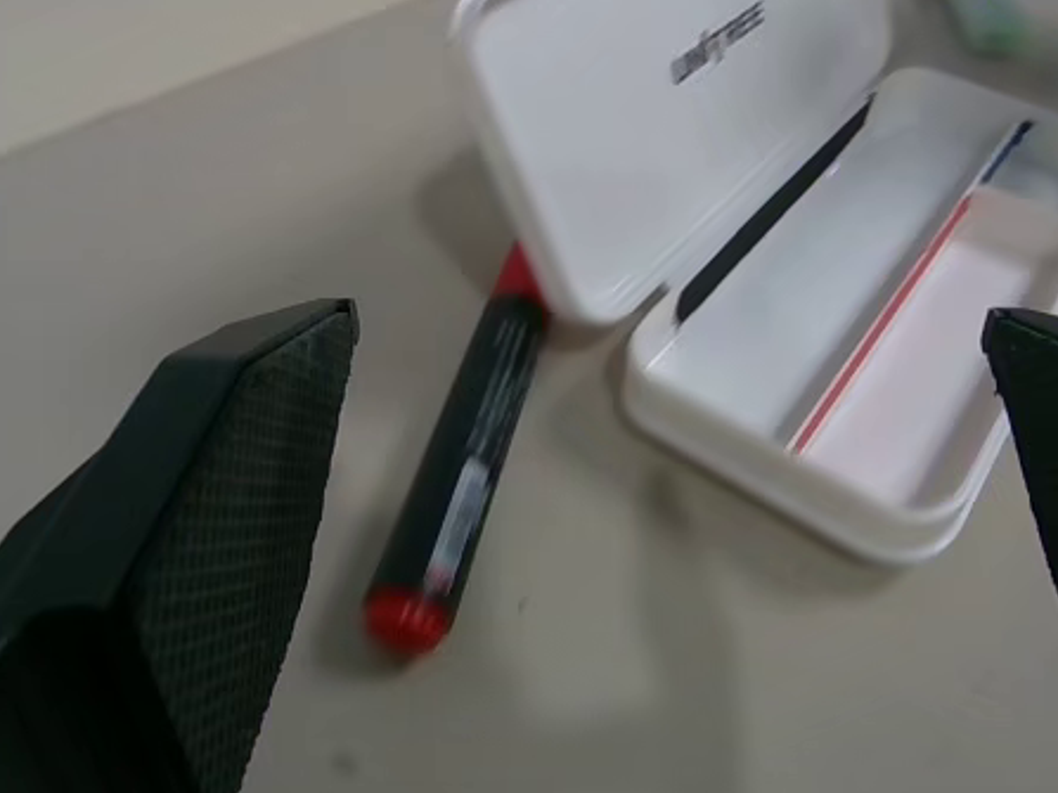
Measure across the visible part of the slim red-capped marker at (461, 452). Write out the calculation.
Physical size ≈ 1.6 cm
Opposite edges: (432, 441), (501, 468)
Apparent size = √((501 − 432)² + (468 − 441)²) = 74 px
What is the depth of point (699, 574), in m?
0.206
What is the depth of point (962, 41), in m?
0.381
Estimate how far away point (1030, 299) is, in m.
0.269
